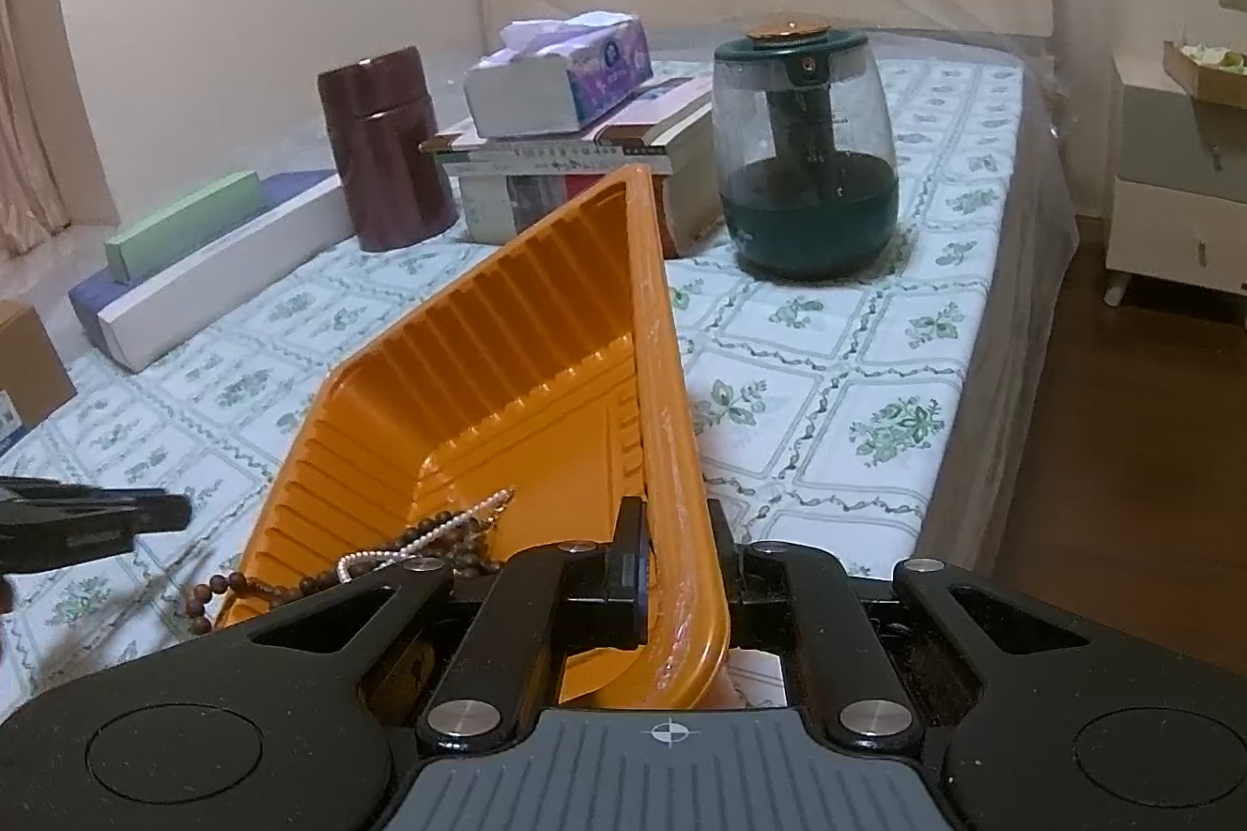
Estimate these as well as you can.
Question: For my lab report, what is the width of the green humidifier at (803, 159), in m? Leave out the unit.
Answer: 0.120

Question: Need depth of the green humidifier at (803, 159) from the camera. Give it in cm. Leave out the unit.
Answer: 42.5

